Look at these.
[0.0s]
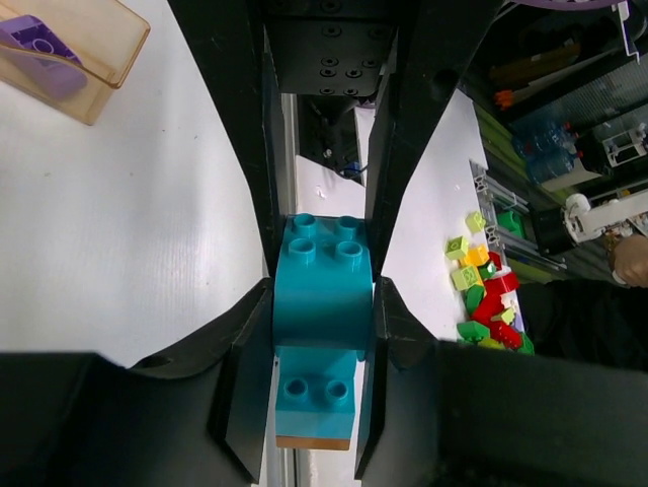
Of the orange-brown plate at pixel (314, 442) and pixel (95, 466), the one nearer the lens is pixel (95, 466).
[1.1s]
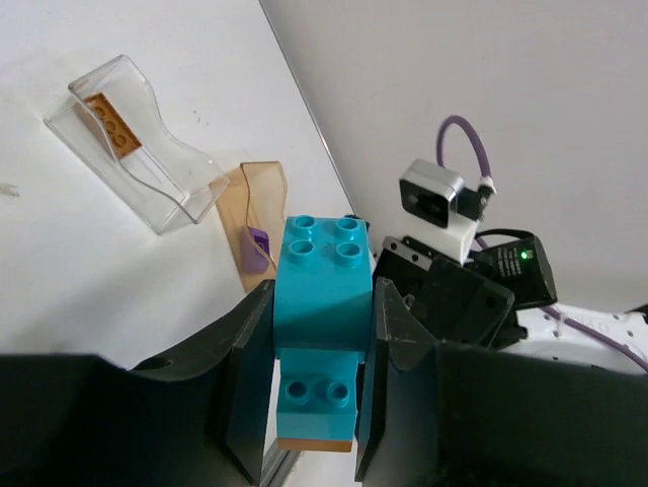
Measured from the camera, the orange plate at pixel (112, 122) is 16.0 in away.
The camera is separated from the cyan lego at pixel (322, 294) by 5.1 in.
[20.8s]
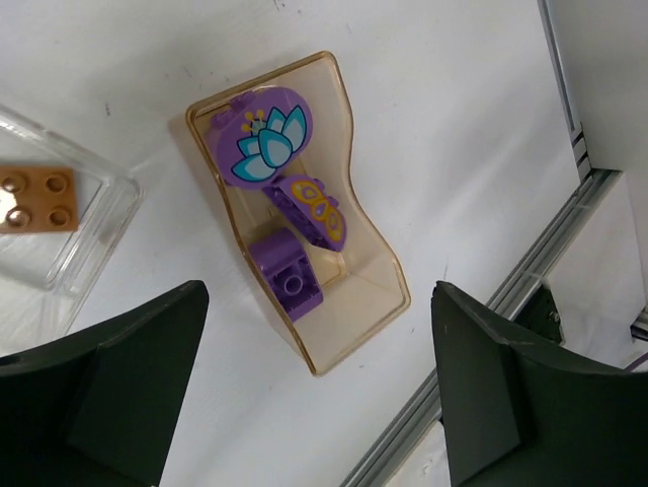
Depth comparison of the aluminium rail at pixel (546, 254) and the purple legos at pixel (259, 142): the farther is the aluminium rail.
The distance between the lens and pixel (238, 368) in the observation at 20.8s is 10.9 in.
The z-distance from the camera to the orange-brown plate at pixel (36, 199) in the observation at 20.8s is 7.2 in.
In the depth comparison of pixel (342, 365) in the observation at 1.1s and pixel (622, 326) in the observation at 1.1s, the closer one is pixel (342, 365) in the observation at 1.1s.
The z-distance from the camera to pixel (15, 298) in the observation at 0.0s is 10.4 in.
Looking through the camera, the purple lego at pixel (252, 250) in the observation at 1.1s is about 20.1 in away.
